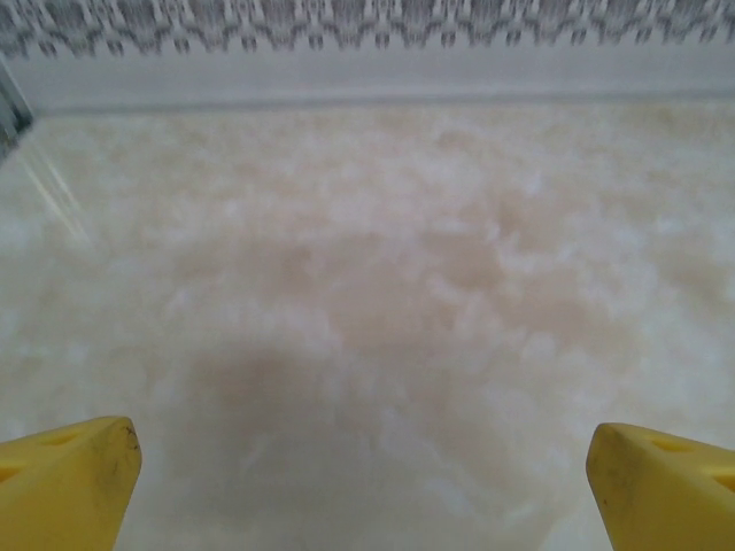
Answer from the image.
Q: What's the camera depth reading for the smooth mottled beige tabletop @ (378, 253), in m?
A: The smooth mottled beige tabletop @ (378, 253) sits about 0.290 m away.
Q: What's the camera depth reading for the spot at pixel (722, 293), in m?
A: The spot at pixel (722, 293) sits about 0.265 m away.
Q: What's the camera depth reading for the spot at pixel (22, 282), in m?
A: The spot at pixel (22, 282) sits about 0.278 m away.
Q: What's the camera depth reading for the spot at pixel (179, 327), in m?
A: The spot at pixel (179, 327) sits about 0.254 m away.
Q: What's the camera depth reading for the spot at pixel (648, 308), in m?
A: The spot at pixel (648, 308) sits about 0.258 m away.
